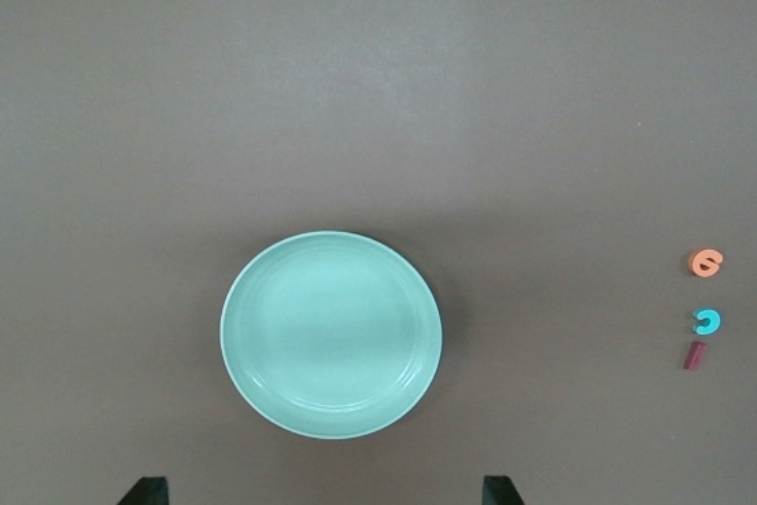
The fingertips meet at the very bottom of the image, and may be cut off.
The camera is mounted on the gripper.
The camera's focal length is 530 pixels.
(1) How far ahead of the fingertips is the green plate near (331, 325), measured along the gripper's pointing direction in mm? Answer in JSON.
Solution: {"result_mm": 327}
